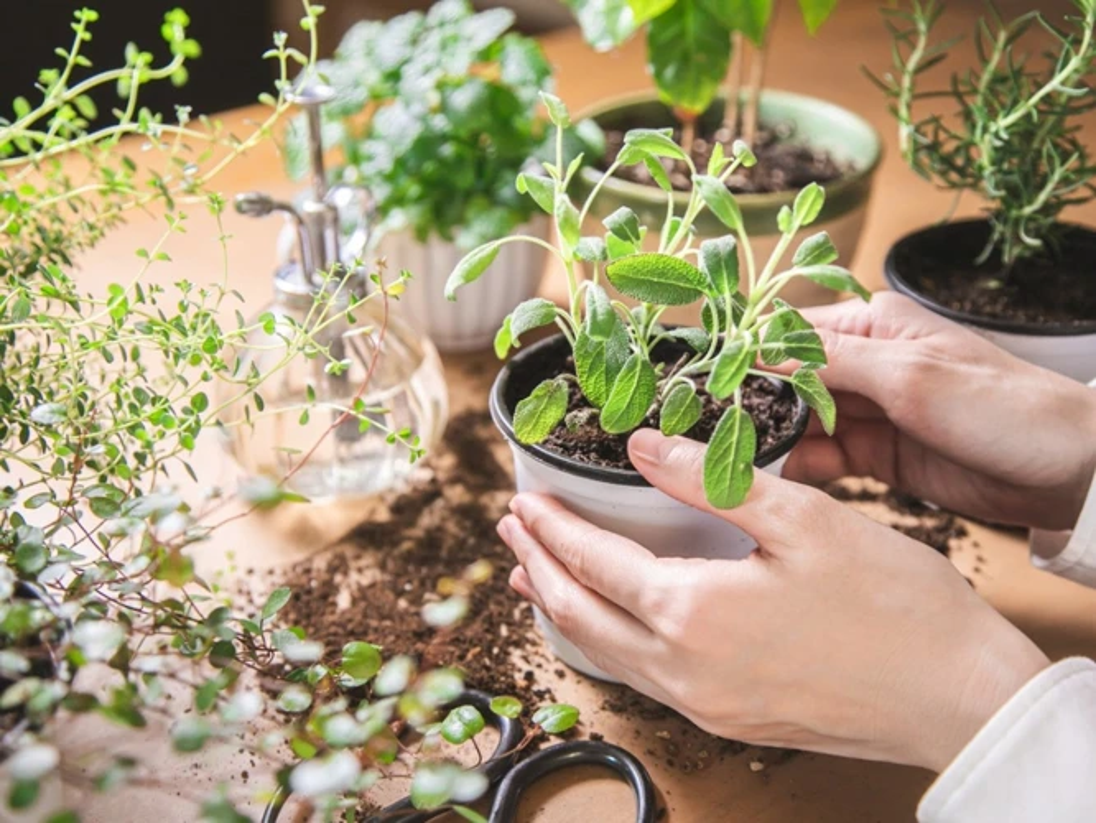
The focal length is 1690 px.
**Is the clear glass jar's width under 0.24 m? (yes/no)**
yes

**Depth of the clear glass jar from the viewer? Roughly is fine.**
0.74 m

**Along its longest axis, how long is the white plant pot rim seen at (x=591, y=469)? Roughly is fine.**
0.10 m

